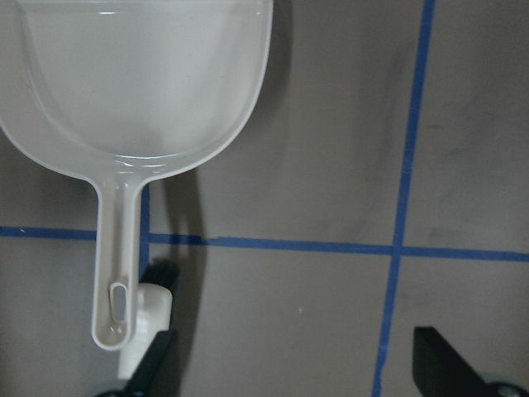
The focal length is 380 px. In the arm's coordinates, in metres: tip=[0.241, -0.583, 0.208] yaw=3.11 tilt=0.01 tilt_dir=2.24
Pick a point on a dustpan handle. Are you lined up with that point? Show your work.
Dustpan handle: pixel (114, 309)
Where the gripper would land: (279, 235)
Offset right in the image ≈ -0.130 m
Offset up in the image ≈ -0.039 m
Image right, in the arm's axes = (cos(yaw), sin(yaw)) = (cos(3.11), sin(3.11)) = (-1.000, 0.032)
Image up, in the arm's axes = (-sin(yaw), cos(yaw)) = (-0.032, -1.000)
Move = offset right × image right + offset up × image up = -0.130 × (-1.000, 0.032) + (-0.039) × (-0.032, -1.000) = (0.131, 0.035) m
New position = tip + move = (0.241, -0.583) + (0.131, 0.035) = (0.372, -0.548) m
Length of the move = √(0.131² + 0.035²) = 0.136 m
Lined up (within 0.02 m)? 0.136 ≥ 0.02, so no
